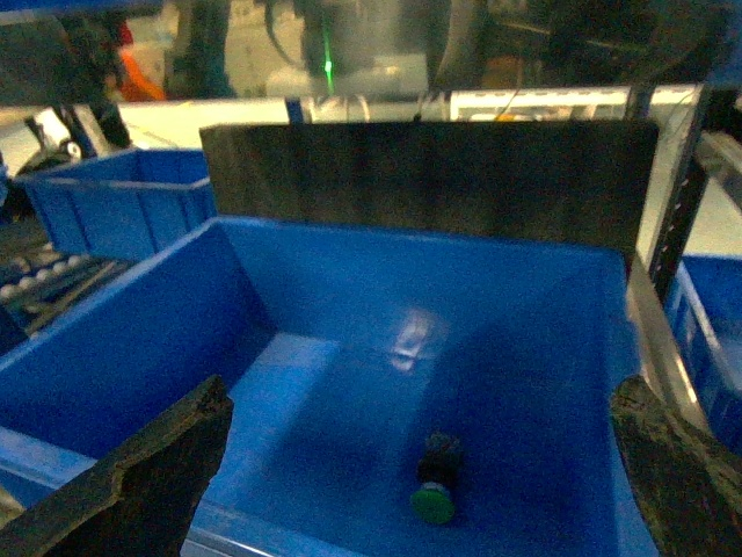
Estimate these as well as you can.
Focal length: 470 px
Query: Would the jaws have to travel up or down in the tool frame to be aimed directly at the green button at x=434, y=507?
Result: You'd move down.
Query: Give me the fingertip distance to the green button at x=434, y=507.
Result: I'd put it at 13.0 in.
